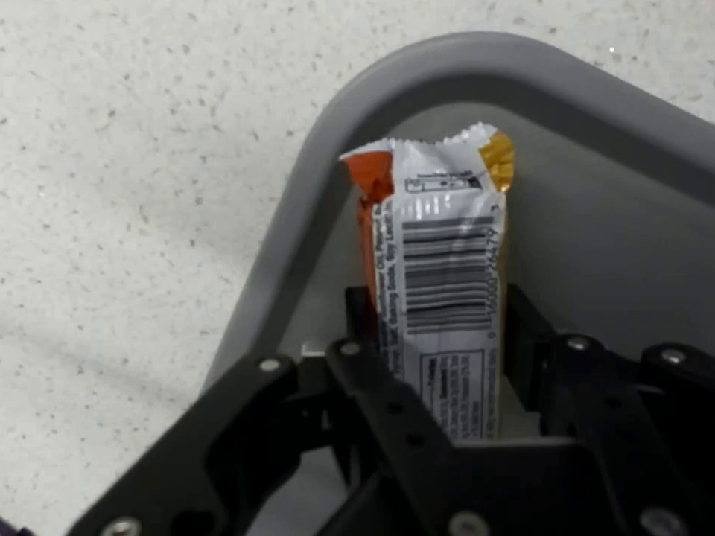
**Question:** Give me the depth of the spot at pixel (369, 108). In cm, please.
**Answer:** 16.4 cm

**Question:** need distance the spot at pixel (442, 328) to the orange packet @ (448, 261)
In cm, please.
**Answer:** 1.9 cm

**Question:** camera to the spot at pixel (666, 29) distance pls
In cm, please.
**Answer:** 17.1 cm

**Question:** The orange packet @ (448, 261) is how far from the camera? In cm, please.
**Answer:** 14.8 cm

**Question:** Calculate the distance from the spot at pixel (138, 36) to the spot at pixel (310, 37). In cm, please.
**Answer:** 5.7 cm

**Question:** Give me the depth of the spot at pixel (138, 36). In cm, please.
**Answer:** 17.5 cm

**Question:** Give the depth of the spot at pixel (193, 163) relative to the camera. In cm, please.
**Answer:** 18.9 cm

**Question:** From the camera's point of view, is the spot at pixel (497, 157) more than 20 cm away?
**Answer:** no

